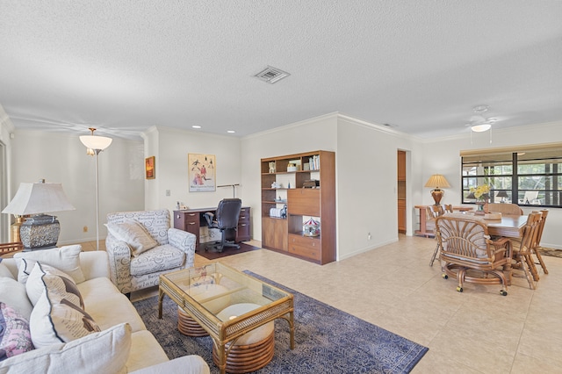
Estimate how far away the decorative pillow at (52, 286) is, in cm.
148.2
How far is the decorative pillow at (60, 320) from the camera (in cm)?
103.0
